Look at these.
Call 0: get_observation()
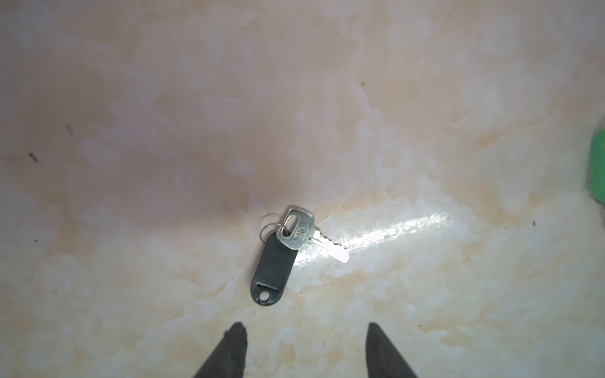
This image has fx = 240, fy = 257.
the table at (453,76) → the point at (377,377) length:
16 cm
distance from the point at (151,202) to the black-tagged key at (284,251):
9 cm
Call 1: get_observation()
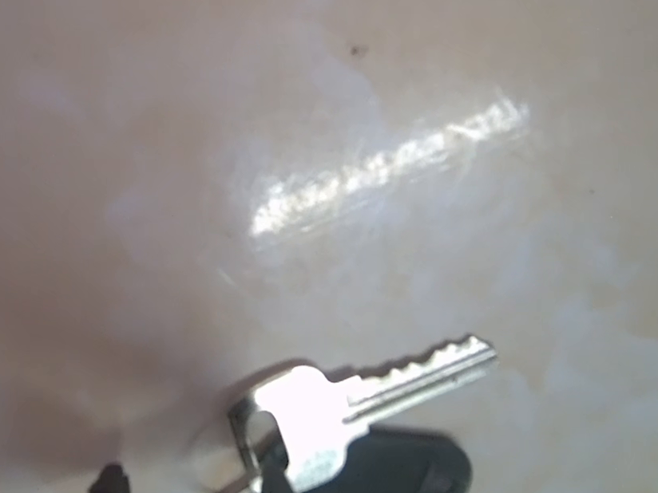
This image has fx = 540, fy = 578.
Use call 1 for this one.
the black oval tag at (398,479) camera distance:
12 cm
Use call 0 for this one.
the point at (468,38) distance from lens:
14 cm
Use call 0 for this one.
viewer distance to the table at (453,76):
15 cm
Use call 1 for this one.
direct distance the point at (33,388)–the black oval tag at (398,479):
8 cm
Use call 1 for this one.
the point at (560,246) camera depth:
11 cm
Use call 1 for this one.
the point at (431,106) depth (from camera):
9 cm
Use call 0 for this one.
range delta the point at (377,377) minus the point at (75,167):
-6 cm
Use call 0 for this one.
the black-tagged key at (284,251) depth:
16 cm
